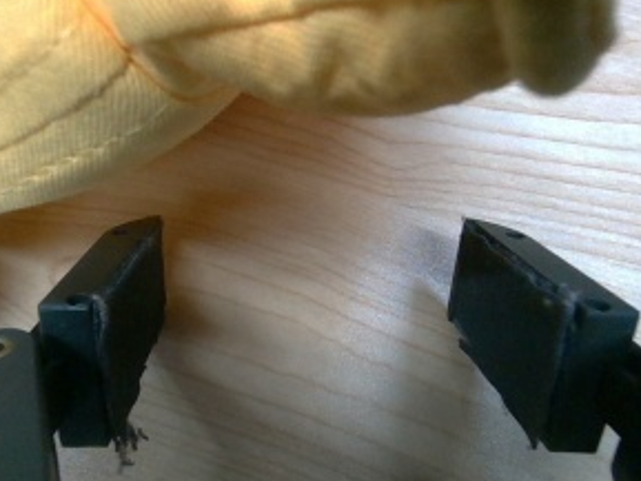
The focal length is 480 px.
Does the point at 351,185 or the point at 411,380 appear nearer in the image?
the point at 411,380

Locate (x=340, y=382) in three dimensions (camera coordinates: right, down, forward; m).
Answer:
(0.004, 0.029, 0.102)

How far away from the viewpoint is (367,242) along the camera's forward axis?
119 millimetres

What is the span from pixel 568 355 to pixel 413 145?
0.079 meters

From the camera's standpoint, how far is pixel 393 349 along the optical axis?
107 millimetres

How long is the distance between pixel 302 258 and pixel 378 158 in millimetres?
37

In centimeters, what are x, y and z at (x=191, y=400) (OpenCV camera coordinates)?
(-2.6, 3.3, 9.7)

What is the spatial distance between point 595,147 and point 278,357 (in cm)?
10.5

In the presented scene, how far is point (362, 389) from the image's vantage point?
10.2 centimetres

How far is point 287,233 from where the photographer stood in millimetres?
118

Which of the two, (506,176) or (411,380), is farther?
(506,176)

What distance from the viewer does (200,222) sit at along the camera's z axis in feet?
0.381

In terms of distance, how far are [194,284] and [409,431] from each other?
5.5cm

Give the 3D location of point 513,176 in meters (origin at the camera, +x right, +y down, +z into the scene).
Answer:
(0.050, -0.017, 0.133)

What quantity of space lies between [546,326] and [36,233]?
0.107 metres

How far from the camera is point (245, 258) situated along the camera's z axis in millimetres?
113

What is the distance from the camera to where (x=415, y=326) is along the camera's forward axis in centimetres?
11.0

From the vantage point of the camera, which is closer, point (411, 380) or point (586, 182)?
point (411, 380)

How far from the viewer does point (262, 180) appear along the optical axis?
0.124 meters

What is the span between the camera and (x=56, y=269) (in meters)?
0.106

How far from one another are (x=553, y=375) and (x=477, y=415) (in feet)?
0.124
